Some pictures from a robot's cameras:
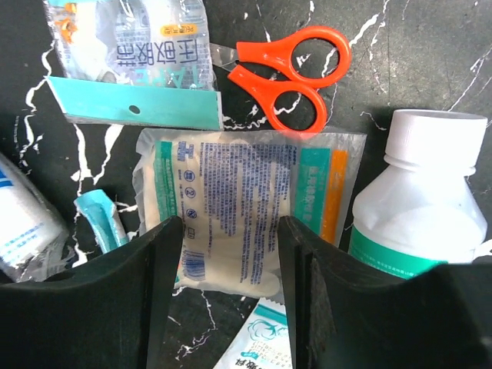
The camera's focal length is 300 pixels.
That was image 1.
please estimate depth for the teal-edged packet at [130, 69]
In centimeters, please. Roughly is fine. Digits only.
13
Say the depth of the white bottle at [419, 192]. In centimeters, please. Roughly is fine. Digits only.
10
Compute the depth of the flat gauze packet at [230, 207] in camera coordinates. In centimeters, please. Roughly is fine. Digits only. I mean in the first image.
14
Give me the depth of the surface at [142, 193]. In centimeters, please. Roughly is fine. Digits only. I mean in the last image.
15
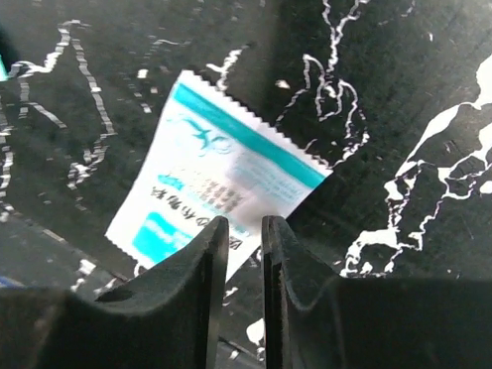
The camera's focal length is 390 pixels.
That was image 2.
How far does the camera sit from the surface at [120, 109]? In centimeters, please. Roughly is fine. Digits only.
15
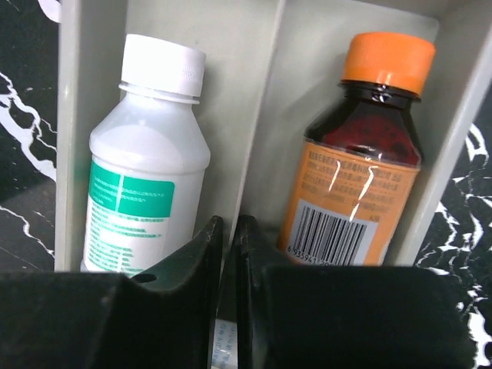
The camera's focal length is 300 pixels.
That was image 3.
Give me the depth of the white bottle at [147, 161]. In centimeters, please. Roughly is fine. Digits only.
10
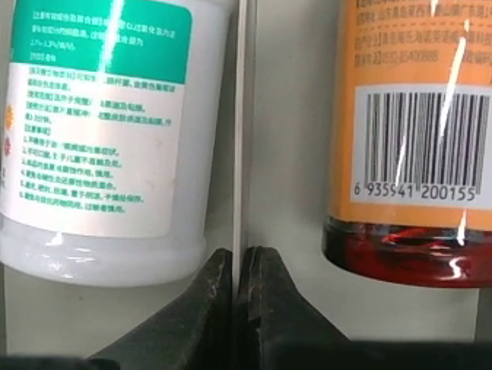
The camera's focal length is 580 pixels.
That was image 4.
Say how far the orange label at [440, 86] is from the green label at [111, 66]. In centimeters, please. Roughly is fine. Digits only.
7
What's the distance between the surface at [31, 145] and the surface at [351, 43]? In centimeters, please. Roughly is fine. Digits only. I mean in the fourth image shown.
8
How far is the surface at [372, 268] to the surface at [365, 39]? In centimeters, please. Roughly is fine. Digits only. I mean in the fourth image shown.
5
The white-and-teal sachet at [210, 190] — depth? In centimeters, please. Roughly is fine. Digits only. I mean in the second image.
16
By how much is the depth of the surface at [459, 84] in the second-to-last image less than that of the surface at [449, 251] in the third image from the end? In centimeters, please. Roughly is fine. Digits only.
3
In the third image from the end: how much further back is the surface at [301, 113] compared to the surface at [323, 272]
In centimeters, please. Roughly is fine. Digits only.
4
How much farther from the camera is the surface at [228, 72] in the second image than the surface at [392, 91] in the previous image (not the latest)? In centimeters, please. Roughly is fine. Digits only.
3
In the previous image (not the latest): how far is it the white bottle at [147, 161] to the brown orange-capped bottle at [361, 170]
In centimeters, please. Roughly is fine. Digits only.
7
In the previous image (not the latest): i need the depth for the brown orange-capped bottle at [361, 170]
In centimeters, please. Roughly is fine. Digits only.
10
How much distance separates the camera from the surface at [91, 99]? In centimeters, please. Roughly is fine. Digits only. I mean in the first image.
13
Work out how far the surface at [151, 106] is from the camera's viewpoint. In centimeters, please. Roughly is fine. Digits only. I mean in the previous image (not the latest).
10
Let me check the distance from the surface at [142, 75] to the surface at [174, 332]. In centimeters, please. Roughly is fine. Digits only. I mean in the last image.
7
